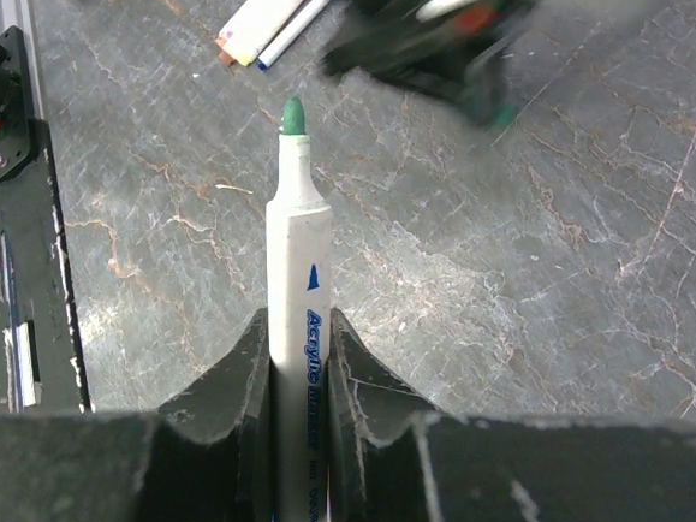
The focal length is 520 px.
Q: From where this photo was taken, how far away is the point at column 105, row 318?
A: about 36.9 centimeters
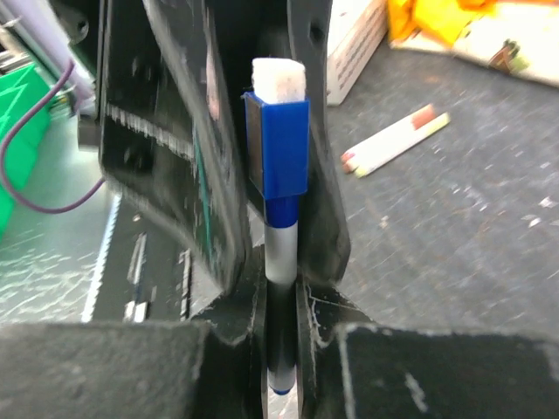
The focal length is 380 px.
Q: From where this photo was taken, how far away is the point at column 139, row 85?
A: about 12.8 centimeters
